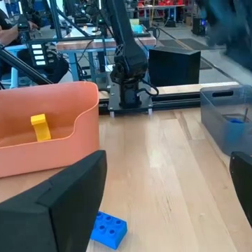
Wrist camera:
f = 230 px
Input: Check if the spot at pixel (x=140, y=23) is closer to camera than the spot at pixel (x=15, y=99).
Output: no
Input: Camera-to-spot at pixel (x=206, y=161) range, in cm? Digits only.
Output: 43.6
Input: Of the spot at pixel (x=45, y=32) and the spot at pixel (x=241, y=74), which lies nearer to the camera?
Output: spot at pixel (x=45, y=32)
